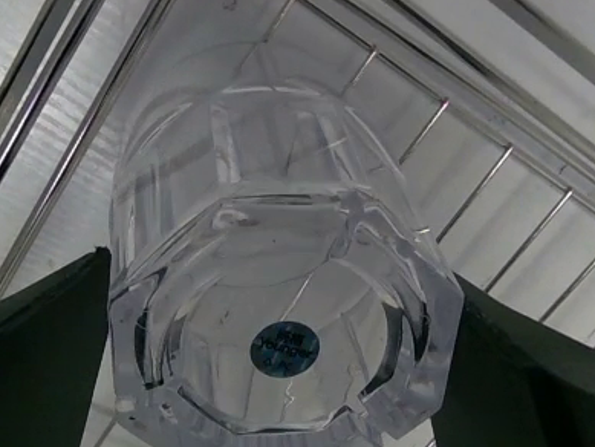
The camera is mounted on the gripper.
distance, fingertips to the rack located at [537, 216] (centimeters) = 14.2
